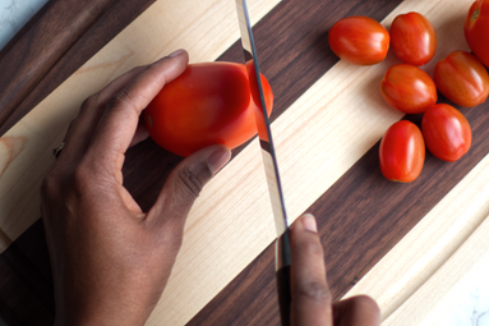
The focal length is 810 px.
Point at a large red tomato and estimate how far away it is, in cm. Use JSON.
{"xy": [206, 108], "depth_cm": 48.9}
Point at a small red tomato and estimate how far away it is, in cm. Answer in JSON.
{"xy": [402, 152], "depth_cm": 51.0}
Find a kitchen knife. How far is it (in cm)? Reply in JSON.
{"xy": [266, 151], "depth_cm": 45.9}
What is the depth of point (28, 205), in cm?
51.9
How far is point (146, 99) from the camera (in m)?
0.486
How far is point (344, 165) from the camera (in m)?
0.530
